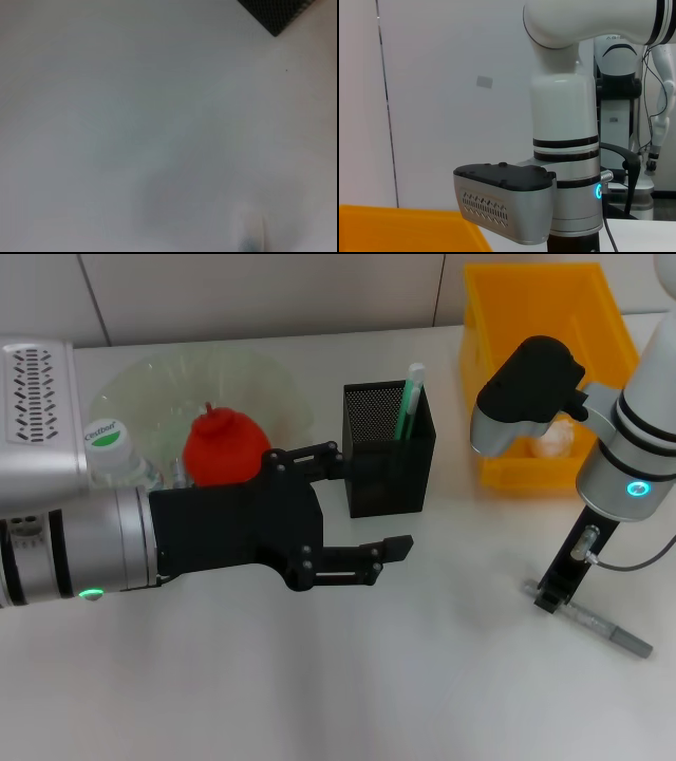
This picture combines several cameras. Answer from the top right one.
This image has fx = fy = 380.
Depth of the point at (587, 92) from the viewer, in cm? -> It's roughly 34.4cm from the lens.
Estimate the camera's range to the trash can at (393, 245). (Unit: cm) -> Estimated at 48.4cm.
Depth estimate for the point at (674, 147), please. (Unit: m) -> I'd estimate 2.675m.
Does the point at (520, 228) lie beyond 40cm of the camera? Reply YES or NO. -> NO
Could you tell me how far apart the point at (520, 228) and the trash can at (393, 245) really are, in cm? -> Close to 26.0cm.
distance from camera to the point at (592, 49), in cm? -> I'd estimate 68.2cm.
